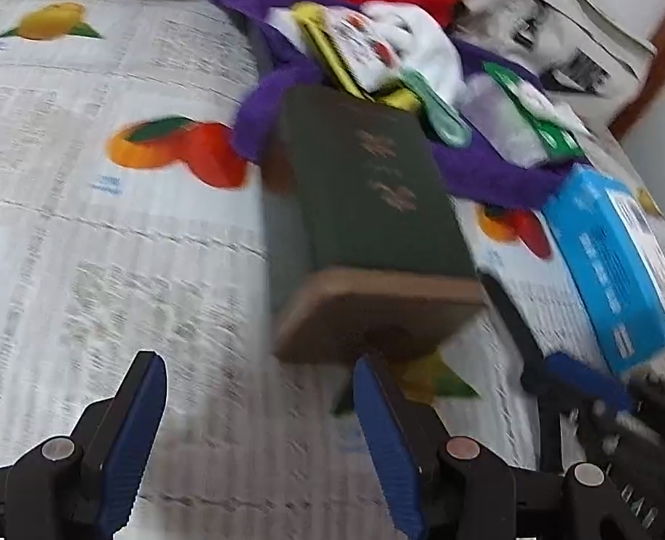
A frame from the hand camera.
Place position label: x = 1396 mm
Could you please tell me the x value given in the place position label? The x value given is 1396 mm.
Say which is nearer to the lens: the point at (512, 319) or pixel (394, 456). Pixel (394, 456) is the nearer one.
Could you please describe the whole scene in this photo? A dark green and brown box-like object stands on a pale cloth printed with fruit and newspaper-style text. Behind it are a purple cloth and some colourful packets, with a blue box off to the right. Black gripper fingers with blue pads reach in from the bottom of the view.
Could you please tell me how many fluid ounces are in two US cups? There are 16 US fluid ounces in two US cups.
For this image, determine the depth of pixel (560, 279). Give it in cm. Approximately 32.0 cm.
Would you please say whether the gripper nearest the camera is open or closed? It is open.
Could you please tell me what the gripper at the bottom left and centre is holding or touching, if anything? It does not appear to be holding anything, as the space between its fingers is empty.
